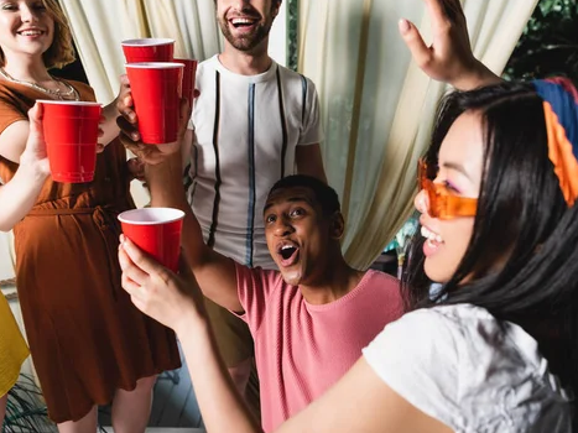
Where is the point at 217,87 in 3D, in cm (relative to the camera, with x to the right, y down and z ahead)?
(-21, -38, 202)

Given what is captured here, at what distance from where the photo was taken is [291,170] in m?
2.12

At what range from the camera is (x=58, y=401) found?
1856 millimetres

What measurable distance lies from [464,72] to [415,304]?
51 centimetres

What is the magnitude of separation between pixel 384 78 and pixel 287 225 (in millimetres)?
932

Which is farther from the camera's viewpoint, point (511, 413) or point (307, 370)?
point (307, 370)

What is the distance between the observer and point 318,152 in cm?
215

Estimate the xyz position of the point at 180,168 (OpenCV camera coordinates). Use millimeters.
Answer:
(-232, -102, 1465)

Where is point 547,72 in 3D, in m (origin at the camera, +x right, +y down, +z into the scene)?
(1.23, -0.68, 3.26)

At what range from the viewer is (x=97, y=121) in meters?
1.26

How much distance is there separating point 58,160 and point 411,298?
0.71 meters

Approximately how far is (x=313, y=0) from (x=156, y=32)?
1.72 ft

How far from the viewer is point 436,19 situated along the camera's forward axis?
1.40 m

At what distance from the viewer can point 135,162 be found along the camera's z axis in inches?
75.2

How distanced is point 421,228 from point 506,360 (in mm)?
306

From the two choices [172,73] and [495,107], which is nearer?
[495,107]

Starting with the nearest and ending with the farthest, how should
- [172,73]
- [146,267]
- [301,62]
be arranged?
[146,267] → [172,73] → [301,62]

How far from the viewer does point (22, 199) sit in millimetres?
1467

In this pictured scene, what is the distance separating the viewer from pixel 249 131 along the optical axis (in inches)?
80.0

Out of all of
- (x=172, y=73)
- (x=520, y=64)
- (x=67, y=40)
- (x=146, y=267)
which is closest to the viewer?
(x=146, y=267)

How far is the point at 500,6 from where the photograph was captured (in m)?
2.17

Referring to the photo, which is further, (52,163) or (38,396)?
(38,396)

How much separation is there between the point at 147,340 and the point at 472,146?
51.9 inches
